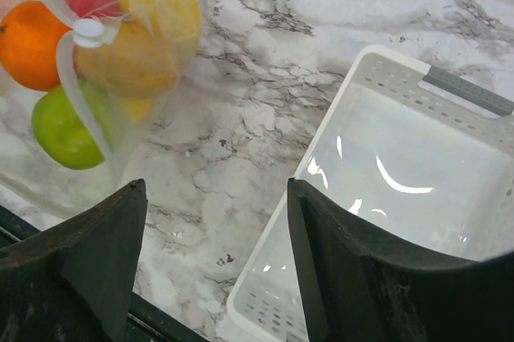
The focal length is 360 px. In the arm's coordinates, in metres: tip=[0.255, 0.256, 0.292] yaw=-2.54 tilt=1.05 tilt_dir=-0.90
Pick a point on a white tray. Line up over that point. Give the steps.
White tray: at (422, 162)
Where the gripper would land: (259, 198)
Error right in the image ≈ 0.184 m
Error up in the image ≈ 0.036 m
Image right, in the arm's axes = (cos(yaw), sin(yaw)) = (cos(-2.54), sin(-2.54)) = (-0.824, -0.566)
Image up, in the arm's axes = (-sin(yaw), cos(yaw)) = (0.566, -0.824)
Move = error right * image right + error up * image up = 0.184 * (-0.824, -0.566) + 0.036 * (0.566, -0.824) = (-0.131, -0.134) m
Target = tip + move = (0.255, 0.256) + (-0.131, -0.134) = (0.124, 0.122) m
Length of the move = sqrt((-0.131)^2 + (-0.134)^2) = 0.187 m
Lined up before the move (within 0.02 m)? 0.187 >= 0.02, so no
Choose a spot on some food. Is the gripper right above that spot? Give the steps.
Food: at (30, 34)
Where the gripper would land: (259, 198)
Error right in the image ≈ -0.124 m
Error up in the image ≈ 0.100 m
Image right, in the arm's axes = (cos(yaw), sin(yaw)) = (cos(-2.54), sin(-2.54)) = (-0.824, -0.566)
Image up, in the arm's axes = (-sin(yaw), cos(yaw)) = (0.566, -0.824)
Move = error right * image right + error up * image up = -0.124 * (-0.824, -0.566) + 0.100 * (0.566, -0.824) = (0.159, -0.012) m
Target = tip + move = (0.255, 0.256) + (0.159, -0.012) = (0.414, 0.244) m
Length of the move = sqrt(0.159^2 + (-0.012)^2) = 0.159 m
Lined up (within 0.02 m)? 0.159 >= 0.02, so no
